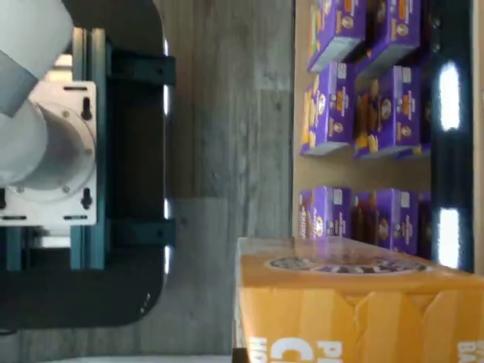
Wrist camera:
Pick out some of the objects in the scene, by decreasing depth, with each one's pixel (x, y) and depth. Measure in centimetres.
- purple box: [364, 213]; 91.5 cm
- purple box: [305, 197]; 91.4 cm
- purple box: [309, 106]; 90.8 cm
- purple box: [424, 203]; 86.8 cm
- purple box: [388, 121]; 82.3 cm
- purple box: [396, 24]; 80.2 cm
- purple box: [338, 26]; 79.3 cm
- purple box: [397, 209]; 79.2 cm
- purple box: [331, 128]; 78.3 cm
- purple box: [331, 206]; 77.6 cm

